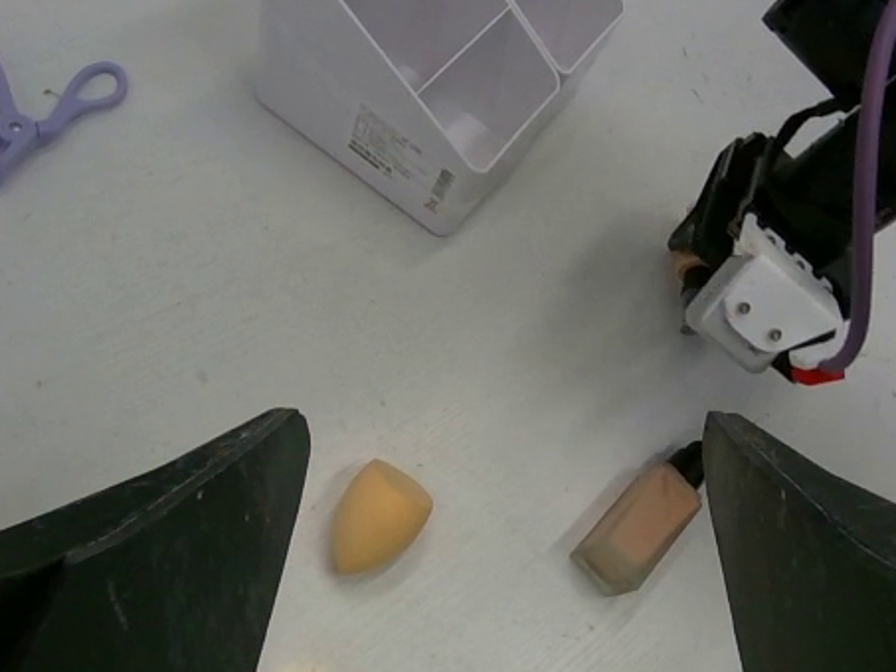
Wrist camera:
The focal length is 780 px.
How wide does the sponge near (378, 518) measure in inches? Reply in plain English. The real-world width of the sponge near (378, 518) is close to 1.6 in.
what depth is the sponge near (378, 518) at
Answer in inches. Reply in plain English. Along the camera's viewing axis, the sponge near (378, 518) is 13.9 in out.
